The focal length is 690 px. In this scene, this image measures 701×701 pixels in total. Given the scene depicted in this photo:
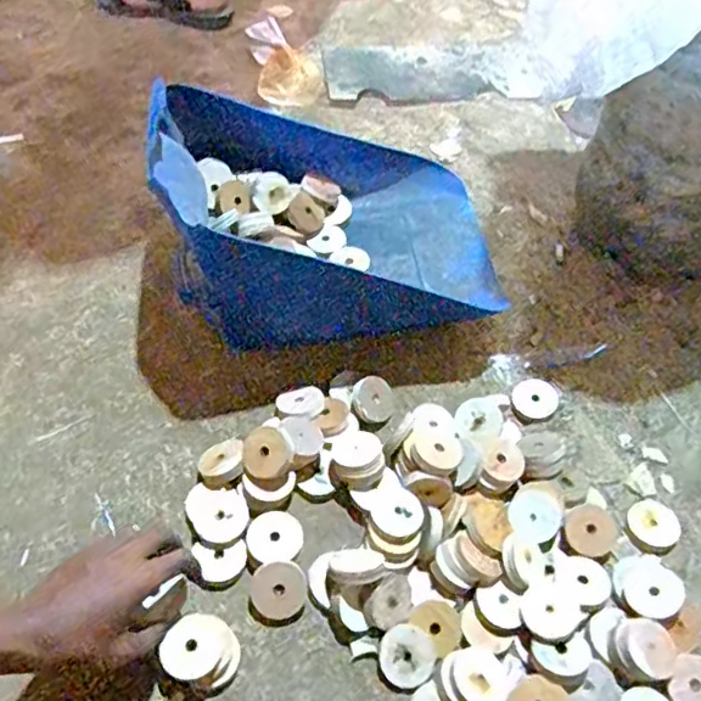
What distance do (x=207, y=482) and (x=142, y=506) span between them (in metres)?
0.069

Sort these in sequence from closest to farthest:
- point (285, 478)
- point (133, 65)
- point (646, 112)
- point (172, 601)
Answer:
point (172, 601), point (285, 478), point (646, 112), point (133, 65)

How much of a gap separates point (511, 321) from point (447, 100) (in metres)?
0.432

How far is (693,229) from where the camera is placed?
2.635ft

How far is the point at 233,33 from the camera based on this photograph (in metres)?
1.122

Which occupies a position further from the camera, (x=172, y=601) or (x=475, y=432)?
(x=475, y=432)

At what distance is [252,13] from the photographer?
3.810 ft

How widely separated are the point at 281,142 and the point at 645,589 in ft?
2.107

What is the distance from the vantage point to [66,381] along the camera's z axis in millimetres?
758

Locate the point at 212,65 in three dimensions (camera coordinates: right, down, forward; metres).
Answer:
(-0.214, -0.442, 1.065)

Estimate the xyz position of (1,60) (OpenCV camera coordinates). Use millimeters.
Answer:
(-523, -435, 1031)

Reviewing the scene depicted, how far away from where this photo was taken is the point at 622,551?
2.200 feet

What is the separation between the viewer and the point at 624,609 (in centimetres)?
63.2

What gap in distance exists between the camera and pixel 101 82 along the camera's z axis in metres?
1.026

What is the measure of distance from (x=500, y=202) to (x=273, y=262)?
0.415 meters

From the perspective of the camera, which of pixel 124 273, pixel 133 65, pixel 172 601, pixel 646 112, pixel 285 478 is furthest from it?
pixel 133 65

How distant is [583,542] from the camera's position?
0.674 m

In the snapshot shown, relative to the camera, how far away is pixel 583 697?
0.601m

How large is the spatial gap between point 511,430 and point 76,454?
46.1cm

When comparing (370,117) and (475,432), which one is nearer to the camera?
(475,432)

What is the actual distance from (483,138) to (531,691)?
2.555 feet

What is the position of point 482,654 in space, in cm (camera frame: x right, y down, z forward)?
(11.9, 27.3, 61.9)

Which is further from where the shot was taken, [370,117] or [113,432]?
[370,117]
